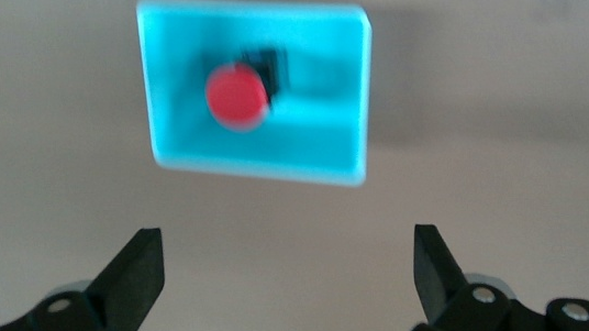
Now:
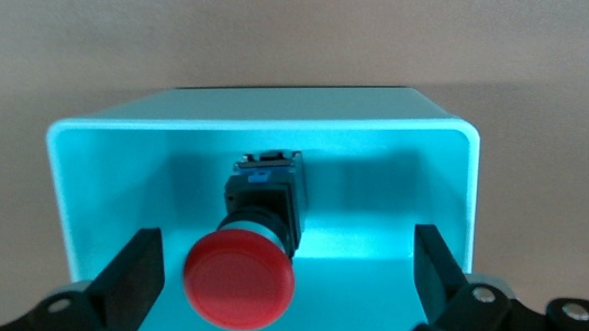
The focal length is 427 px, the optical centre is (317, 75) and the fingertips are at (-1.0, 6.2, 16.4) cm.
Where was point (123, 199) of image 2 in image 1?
[175, 67]
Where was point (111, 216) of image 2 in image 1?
[168, 73]
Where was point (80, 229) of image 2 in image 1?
[152, 73]
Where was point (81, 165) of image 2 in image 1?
[154, 40]
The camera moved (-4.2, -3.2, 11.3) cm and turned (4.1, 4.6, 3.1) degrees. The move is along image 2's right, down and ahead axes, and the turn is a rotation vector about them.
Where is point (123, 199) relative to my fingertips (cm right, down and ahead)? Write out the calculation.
Same point in image 1: (175, 67)
Lens distortion: small
Without the rotation = (175, 67) rotated by (-4.1, -4.6, -3.1) degrees = (136, 107)
Shift in y = 107 − 199 = -92 px
Pixels from centre = 107 − 75 = 32 px
Depth = (focal length × move down − pixels from centre × move ahead) / shift = (427 × (-3.2) − 32 × 11.3) / (-92) = (-1366.4 − 361.6) / (-92) = -1728 / (-92) = 18.8 cm
Right of the camera = (x − centre x) × depth / focal length = (123 − 317) × 18.8 / 427 = -8.5 cm
Down from the camera = (y − centre y) × depth / focal length = (199 − 75) × 18.8 / 427 = 5.5 cm
From the fingertips = (right, down, depth) − fingertips = (-8.5, 5.5, 18.8) − (-1.0, 6.2, 16.4) = (-7.5, -0.7, 2.4) cm
Between the fingers? no
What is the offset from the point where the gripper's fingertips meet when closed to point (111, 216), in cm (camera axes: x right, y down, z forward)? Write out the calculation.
Same point in image 1: (168, 73)
Lens distortion: small
Without the rotation = (168, 73) rotated by (-4.1, -4.6, -3.1) degrees = (129, 113)
Shift in y = 113 − 216 = -103 px
Pixels from centre = 113 − 75 = 38 px
Depth = (focal length × move down − pixels from centre × move ahead) / shift = (427 × (-3.2) − 38 × 11.3) / (-103) = (-1366.4 − 429.4) / (-103) = -1795.8 / (-103) = 17.4 cm
Right of the camera = (x − centre x) × depth / focal length = (111 − 317) × 17.4 / 427 = -8.4 cm
Down from the camera = (y − centre y) × depth / focal length = (216 − 75) × 17.4 / 427 = 5.7 cm
From the fingertips = (right, down, depth) − fingertips = (-8.4, 5.7, 17.4) − (-1.0, 6.2, 16.4) = (-7.4, -0.5, 1.0) cm
Between the fingers? no
